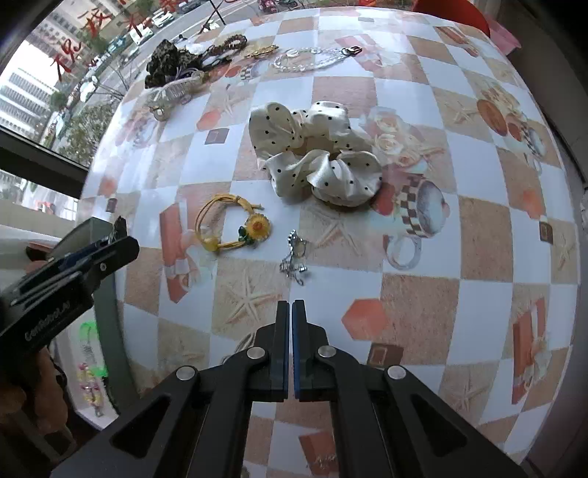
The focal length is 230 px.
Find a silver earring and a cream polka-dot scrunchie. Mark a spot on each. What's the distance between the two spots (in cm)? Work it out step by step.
Silver earring: pixel (294, 257), depth ≈ 16.5 cm
Cream polka-dot scrunchie: pixel (315, 154), depth ≈ 14.9 cm
Difference across the image ≈ 7.4 cm
Depth difference = 16.5 - 14.9 = 1.6 cm
Distance = √(difference across the image² + depth difference²) = √(7.4² + 1.6²) = 7.6 cm
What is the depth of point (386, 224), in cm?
15.2
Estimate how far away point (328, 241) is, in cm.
16.1
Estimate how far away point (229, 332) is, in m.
0.169
